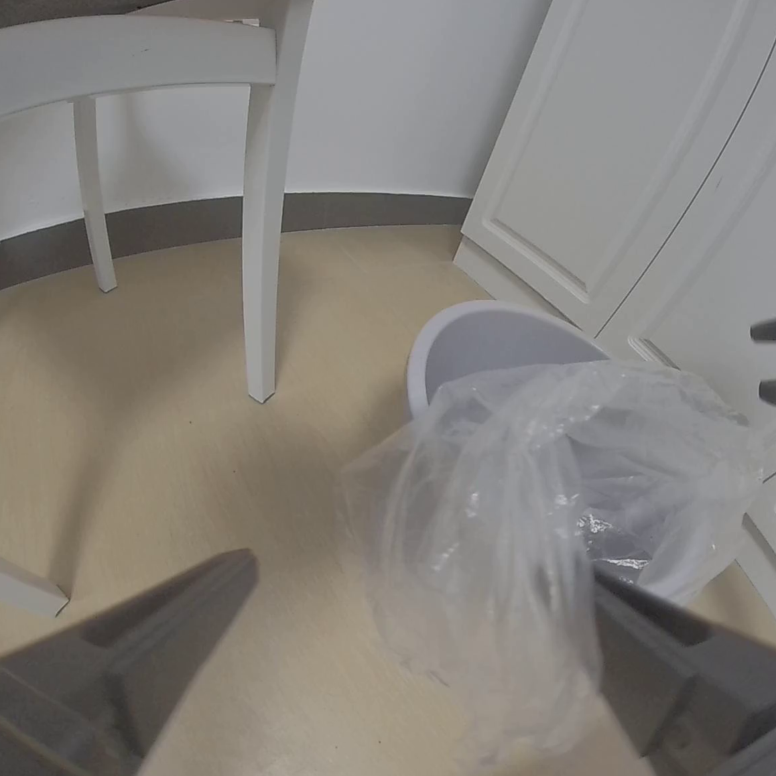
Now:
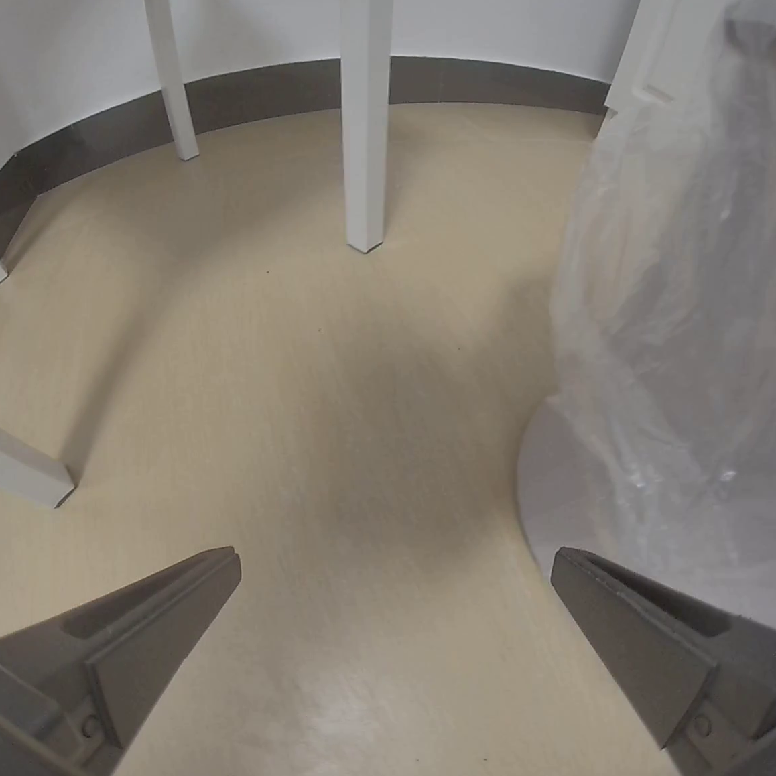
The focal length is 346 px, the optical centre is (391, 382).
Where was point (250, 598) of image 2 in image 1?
[214, 660]
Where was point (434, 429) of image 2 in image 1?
[317, 538]
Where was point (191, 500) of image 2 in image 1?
hidden
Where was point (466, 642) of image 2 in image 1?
[352, 669]
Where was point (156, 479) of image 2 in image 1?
[133, 589]
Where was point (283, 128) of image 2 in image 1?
[191, 260]
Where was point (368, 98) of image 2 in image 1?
[262, 312]
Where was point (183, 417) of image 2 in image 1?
[144, 542]
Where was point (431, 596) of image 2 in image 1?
[326, 643]
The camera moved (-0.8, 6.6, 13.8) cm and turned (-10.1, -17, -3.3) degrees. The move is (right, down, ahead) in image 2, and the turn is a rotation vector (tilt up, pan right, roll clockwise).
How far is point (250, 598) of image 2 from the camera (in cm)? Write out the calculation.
In image 1: (214, 660)
Lens distortion: too large to triangulate
Depth by eye ≈ 17.1 cm
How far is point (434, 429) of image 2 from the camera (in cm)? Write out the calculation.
In image 1: (317, 538)
Lens distortion: too large to triangulate
Depth by eye ≈ 23.2 cm
